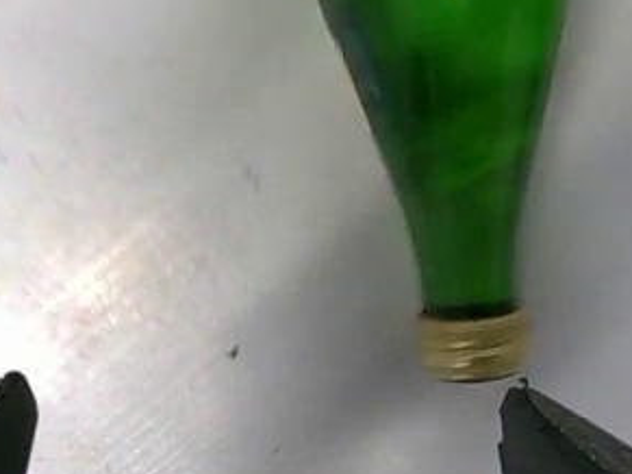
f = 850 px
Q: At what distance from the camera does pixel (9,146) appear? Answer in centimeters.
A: Looks like 23.7 cm.
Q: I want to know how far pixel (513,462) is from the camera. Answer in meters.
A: Roughly 0.141 m.
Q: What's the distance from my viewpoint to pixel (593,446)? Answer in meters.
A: Roughly 0.111 m.
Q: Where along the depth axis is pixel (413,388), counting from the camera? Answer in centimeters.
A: That's 23.5 cm.
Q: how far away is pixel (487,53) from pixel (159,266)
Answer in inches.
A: Close to 4.2 in.
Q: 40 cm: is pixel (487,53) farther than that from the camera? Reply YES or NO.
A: NO
